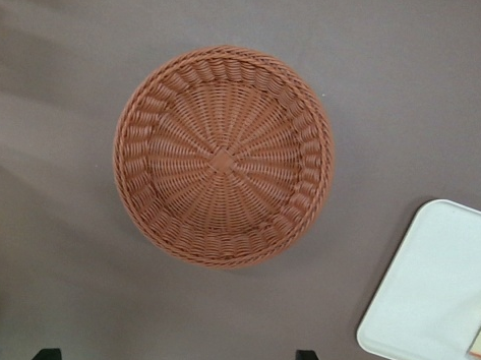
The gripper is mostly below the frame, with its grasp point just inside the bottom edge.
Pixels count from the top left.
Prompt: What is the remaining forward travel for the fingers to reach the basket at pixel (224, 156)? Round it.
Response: Approx. 16 inches.

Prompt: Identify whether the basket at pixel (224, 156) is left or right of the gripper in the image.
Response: Right.

